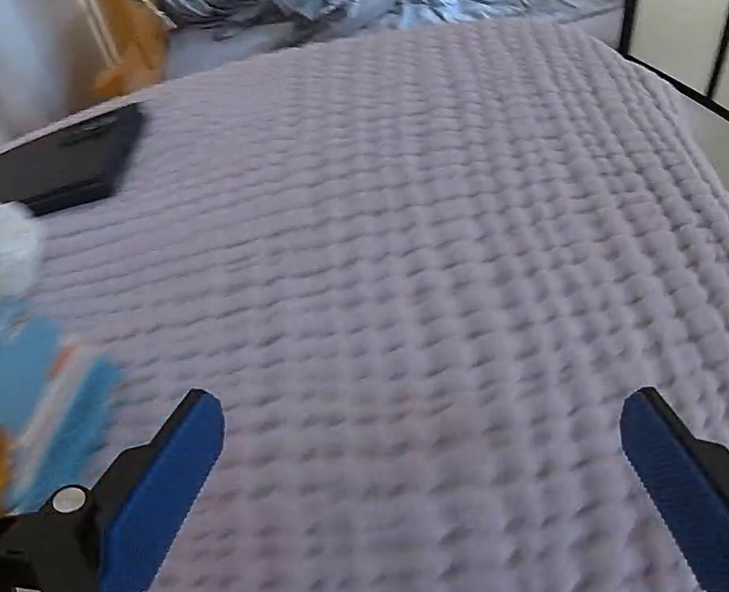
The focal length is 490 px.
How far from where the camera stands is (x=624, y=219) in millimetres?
159

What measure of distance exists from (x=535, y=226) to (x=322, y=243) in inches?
3.06

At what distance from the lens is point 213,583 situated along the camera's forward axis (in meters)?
0.118

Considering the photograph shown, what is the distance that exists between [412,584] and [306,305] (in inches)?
3.74

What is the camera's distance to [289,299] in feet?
0.550

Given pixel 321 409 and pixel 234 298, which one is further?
pixel 234 298

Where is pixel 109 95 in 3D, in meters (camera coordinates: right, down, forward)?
(-0.477, -0.349, 0.750)

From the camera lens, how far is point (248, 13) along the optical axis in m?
1.250

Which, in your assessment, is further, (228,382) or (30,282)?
(30,282)

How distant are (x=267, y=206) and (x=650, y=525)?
177 millimetres

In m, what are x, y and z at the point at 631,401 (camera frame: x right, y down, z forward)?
(0.060, 0.025, 0.097)

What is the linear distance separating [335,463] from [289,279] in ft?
0.223

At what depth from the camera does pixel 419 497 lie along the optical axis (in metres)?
0.123

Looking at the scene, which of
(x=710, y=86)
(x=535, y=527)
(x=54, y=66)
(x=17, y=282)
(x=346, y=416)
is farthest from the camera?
(x=54, y=66)

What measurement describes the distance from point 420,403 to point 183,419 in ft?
0.223

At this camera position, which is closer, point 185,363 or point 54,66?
point 185,363

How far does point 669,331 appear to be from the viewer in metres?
0.131

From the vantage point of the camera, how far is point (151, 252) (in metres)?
0.195

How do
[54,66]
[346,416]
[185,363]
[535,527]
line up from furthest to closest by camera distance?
[54,66] → [185,363] → [346,416] → [535,527]

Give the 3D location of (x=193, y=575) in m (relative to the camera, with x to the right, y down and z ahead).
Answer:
(-0.052, 0.082, 0.120)

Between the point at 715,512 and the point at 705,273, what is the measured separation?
0.350 ft

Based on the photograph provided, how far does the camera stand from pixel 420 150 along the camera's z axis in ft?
0.649

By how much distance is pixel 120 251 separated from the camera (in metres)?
0.200
